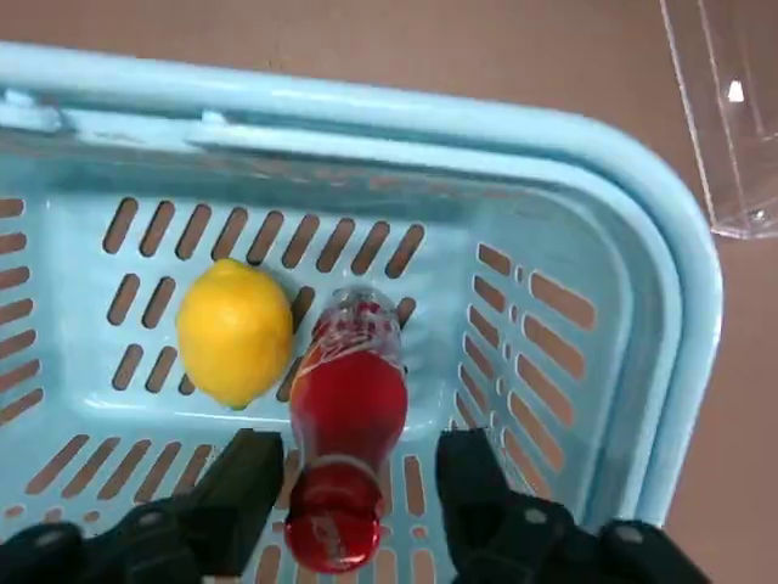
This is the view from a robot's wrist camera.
will need to grip the yellow fruit at [234, 319], how wide is it
Round it. Tell me briefly. 7 cm, roughly.
What's the range from the camera to the red bottle at [349, 396]? Round it. Tell me briefly. Maybe 18 cm.
Ranking the yellow fruit at [234, 319] and the blue basket at [543, 252] by distance from the camera, which comes out farther? Answer in a sentence. I think the yellow fruit.
